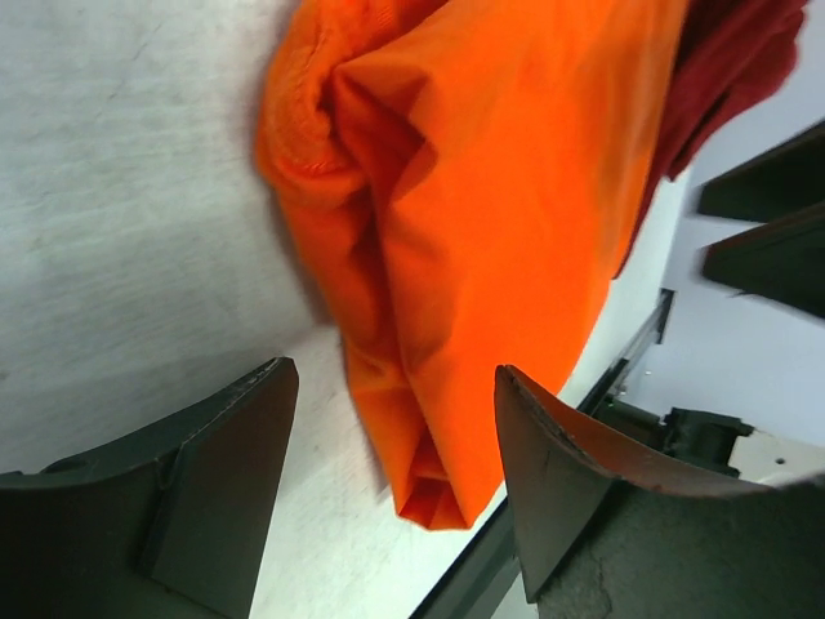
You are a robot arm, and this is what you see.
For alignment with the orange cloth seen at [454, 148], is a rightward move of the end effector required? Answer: Yes.
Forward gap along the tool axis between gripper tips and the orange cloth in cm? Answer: 3.3 centimeters.
